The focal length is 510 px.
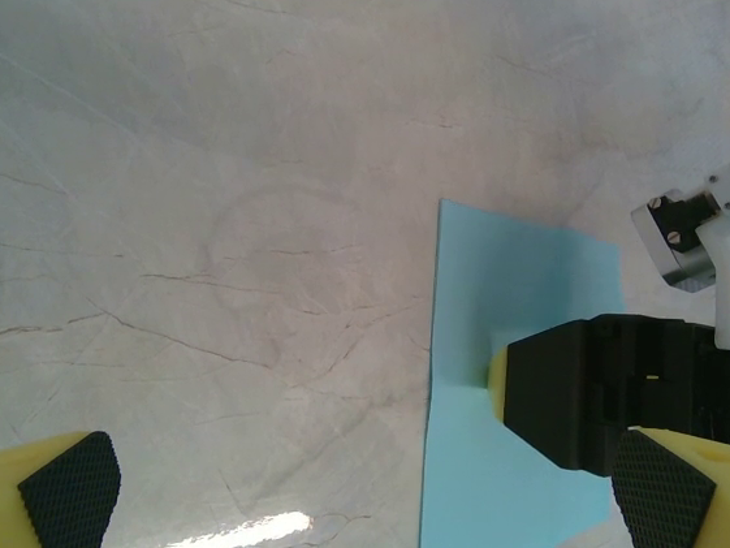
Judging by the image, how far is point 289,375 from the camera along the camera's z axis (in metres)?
0.19

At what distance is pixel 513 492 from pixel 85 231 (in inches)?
9.87

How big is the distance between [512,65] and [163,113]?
0.661ft

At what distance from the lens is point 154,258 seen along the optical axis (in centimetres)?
16.0

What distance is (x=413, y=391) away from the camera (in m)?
0.23

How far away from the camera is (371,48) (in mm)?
217

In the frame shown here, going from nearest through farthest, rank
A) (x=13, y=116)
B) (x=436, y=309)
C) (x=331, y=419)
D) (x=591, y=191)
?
(x=13, y=116)
(x=331, y=419)
(x=436, y=309)
(x=591, y=191)

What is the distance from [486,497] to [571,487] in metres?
0.09

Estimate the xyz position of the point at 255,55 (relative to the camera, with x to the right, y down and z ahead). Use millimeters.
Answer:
(-39, -79, 182)

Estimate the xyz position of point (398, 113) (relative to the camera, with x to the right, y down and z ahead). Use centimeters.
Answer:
(1.5, -7.2, 22.7)

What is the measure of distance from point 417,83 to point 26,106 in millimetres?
158

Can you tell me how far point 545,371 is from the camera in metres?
0.22

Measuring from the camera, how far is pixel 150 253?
159mm

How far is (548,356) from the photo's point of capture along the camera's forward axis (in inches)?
8.69

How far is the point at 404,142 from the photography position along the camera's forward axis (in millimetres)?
229

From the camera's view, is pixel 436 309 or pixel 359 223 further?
pixel 436 309

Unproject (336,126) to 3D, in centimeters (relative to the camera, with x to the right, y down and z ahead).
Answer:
(-1.2, -5.9, 20.5)

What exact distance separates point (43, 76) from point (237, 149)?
0.06 m

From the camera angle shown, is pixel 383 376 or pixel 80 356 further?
pixel 383 376

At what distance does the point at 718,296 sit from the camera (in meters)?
0.21

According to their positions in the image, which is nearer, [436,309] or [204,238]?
[204,238]

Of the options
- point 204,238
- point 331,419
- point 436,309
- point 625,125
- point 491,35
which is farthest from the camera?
point 625,125

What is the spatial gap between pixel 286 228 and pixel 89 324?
0.243ft
